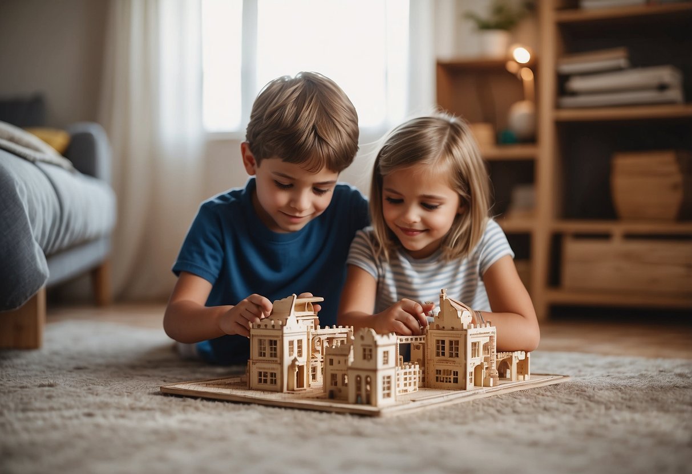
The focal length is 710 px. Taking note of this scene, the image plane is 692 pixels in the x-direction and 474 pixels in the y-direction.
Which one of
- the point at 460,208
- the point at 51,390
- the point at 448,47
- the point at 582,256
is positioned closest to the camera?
the point at 51,390

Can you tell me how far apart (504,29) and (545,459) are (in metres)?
2.14

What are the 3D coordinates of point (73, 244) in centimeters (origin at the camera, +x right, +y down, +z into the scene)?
(-78, 2, 204)

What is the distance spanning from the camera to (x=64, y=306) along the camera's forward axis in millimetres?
2816

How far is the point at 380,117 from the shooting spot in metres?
2.89

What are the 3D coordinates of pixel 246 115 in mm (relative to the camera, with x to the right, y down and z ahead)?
(-430, -527, 3088)

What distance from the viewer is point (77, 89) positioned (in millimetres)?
3230

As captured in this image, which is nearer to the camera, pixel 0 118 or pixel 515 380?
pixel 515 380

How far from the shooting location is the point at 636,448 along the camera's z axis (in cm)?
72

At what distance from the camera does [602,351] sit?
64.7 inches

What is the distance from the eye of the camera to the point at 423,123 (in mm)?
1274

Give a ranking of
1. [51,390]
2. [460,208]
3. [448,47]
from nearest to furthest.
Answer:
[51,390]
[460,208]
[448,47]

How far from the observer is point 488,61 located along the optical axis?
2.47 m

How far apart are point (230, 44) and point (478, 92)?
1110 millimetres

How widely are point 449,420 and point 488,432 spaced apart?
0.21 ft

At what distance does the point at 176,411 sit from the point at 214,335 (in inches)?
10.3

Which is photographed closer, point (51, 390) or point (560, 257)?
point (51, 390)

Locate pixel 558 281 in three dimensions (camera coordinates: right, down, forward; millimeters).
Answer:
(781, 162, 2619)

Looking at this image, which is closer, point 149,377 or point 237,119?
point 149,377

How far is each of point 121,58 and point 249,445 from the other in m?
2.74

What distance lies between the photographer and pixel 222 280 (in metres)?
1.36

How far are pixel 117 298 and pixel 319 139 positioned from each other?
223 centimetres

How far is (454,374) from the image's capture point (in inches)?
39.8
